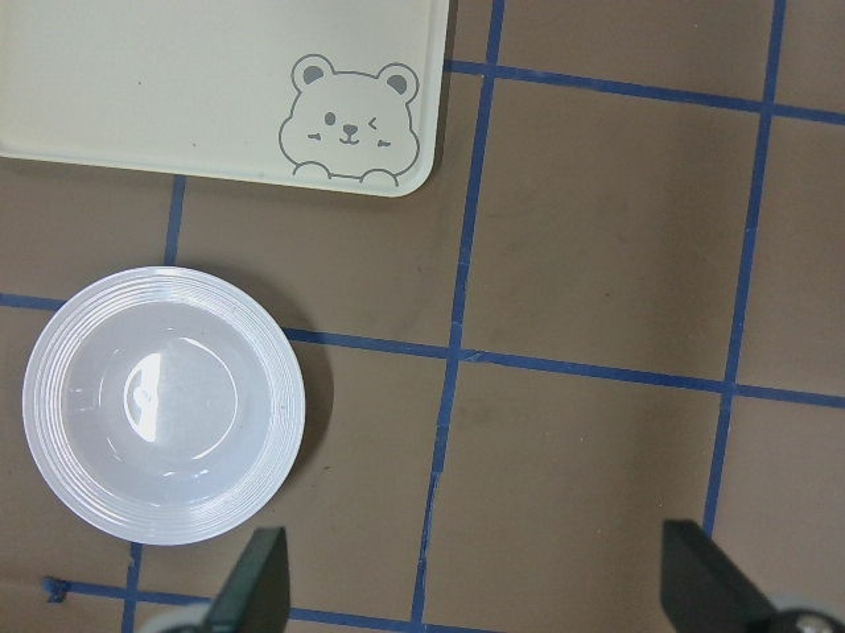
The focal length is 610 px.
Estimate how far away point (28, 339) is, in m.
0.512
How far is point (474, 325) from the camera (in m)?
0.514
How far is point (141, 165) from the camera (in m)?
0.503
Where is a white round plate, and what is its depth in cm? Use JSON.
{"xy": [165, 394], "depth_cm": 50.7}
